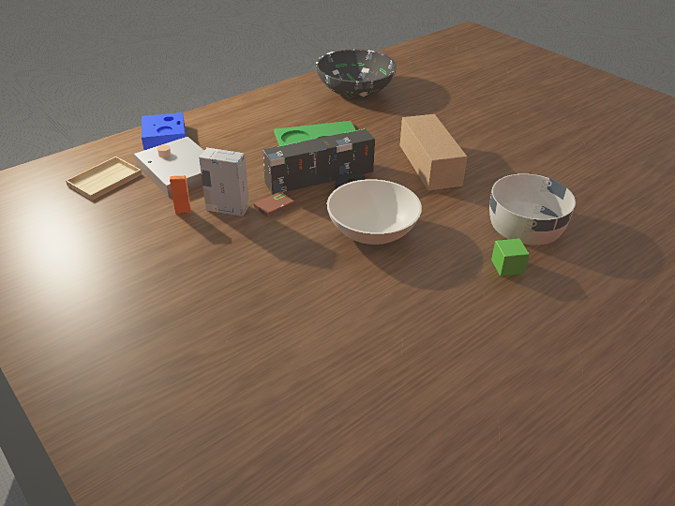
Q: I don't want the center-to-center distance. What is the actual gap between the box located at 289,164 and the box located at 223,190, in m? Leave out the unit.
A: 0.046
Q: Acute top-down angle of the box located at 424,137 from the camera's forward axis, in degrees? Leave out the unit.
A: 14
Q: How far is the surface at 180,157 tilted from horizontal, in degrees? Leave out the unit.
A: 0
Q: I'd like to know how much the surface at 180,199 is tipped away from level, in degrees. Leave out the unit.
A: 90
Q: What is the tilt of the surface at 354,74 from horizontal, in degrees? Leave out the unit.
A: 41
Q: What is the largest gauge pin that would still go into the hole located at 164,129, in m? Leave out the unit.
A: 0.028
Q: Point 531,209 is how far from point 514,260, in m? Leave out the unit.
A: 0.166
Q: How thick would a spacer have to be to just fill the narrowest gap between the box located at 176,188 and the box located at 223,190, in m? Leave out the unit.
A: 0.023
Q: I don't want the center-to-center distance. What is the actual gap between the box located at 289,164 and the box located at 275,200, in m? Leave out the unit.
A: 0.006
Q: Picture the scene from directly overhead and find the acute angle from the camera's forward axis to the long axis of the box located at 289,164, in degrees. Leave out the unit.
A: 66
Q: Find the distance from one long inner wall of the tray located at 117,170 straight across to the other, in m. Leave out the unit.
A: 0.063
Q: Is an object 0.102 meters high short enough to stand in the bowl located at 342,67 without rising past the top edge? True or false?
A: False.
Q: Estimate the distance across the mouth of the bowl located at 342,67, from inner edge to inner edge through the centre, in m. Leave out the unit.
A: 0.152
